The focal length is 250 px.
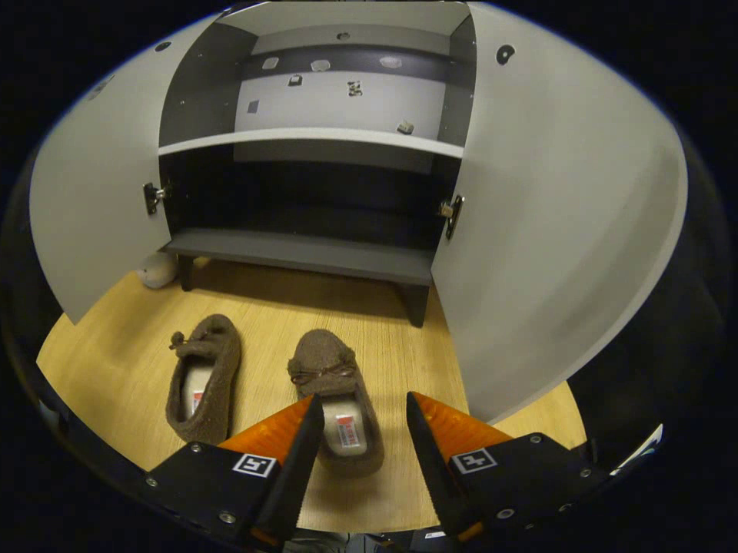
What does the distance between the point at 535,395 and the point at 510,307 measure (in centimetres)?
7.8

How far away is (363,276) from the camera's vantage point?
36.4 cm

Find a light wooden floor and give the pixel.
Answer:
(112, 352)

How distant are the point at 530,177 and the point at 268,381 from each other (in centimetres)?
39.7

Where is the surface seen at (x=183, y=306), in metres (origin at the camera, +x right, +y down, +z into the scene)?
(-0.372, 0.065, 0.388)

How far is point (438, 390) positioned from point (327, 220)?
1.361ft

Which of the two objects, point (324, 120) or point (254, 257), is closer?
point (254, 257)

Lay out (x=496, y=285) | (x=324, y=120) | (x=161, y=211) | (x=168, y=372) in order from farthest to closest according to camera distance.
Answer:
1. (x=324, y=120)
2. (x=161, y=211)
3. (x=168, y=372)
4. (x=496, y=285)

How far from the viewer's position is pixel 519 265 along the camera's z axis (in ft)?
0.52

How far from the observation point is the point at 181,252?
342 millimetres

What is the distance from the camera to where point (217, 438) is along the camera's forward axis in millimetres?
174

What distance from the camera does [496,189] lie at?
19.3 centimetres

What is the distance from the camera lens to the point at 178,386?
207 mm

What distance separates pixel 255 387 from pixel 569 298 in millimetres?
362

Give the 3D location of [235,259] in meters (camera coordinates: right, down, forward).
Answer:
(-0.214, -0.032, 0.354)

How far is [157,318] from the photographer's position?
34.4 cm

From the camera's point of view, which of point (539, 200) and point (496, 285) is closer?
point (539, 200)

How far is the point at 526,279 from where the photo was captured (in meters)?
0.15
